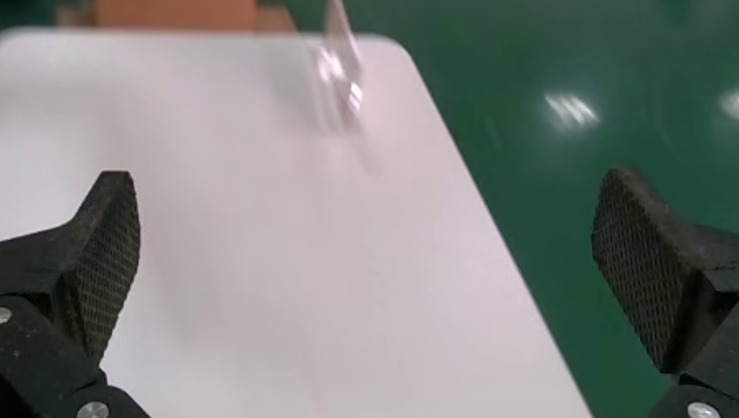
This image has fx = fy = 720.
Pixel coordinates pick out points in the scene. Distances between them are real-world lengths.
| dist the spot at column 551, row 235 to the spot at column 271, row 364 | 48.1 in. |
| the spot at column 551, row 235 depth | 68.9 in. |
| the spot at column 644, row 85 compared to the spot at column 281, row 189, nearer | The spot at column 281, row 189. |
